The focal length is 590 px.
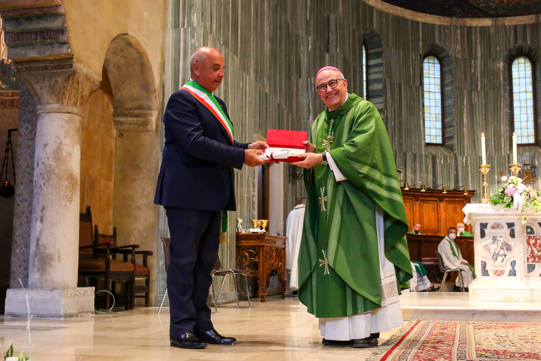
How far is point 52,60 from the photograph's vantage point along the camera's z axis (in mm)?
5840

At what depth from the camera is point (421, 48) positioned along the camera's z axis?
18938mm

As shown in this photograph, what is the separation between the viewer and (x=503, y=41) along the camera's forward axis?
19000 millimetres

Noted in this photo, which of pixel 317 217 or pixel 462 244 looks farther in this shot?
pixel 462 244

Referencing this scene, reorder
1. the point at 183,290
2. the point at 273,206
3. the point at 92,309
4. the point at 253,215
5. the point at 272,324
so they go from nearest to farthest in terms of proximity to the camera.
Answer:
the point at 183,290 → the point at 272,324 → the point at 92,309 → the point at 253,215 → the point at 273,206

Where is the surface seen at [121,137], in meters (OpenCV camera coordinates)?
(-1.98, -0.57, 7.83)

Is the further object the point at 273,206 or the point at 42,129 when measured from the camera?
the point at 273,206

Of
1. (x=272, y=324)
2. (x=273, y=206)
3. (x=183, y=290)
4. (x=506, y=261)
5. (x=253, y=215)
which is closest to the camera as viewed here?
(x=183, y=290)

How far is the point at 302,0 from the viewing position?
1394 centimetres

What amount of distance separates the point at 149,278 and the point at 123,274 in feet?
2.57

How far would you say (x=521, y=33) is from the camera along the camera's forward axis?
18953 mm

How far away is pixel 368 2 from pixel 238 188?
11.2 metres

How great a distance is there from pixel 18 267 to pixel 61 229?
0.86 m

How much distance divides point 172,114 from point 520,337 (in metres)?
2.81

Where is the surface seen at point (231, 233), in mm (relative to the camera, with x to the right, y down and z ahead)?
(-560, 749, 8383)

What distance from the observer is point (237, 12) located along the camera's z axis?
921 cm

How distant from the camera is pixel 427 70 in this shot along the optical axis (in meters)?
19.2

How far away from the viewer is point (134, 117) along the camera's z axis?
770 centimetres

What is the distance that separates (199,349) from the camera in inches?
127

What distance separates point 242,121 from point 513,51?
43.9ft

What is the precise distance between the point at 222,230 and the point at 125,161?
4.36 meters

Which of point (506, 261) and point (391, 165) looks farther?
point (506, 261)

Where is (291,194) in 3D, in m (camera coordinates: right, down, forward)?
(0.47, 0.31, 12.83)
